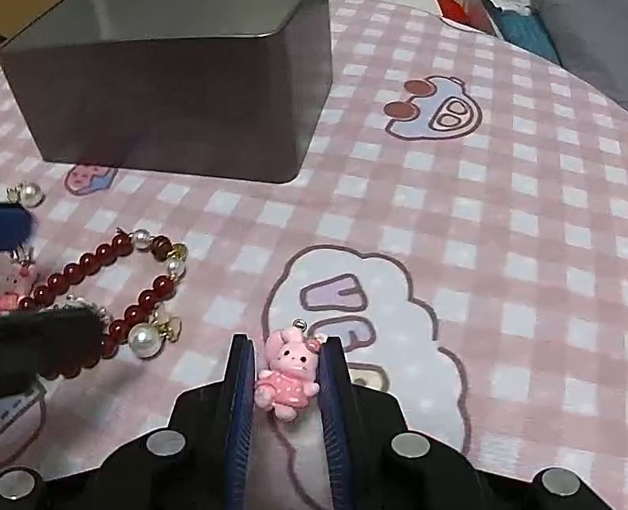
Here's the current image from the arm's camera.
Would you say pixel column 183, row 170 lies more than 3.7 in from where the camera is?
yes
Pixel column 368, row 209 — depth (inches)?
7.5 in
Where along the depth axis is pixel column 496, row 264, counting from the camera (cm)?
17.1 cm
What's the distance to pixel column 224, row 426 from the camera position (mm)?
85 mm
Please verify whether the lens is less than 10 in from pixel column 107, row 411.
yes
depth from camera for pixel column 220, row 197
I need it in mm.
201 mm
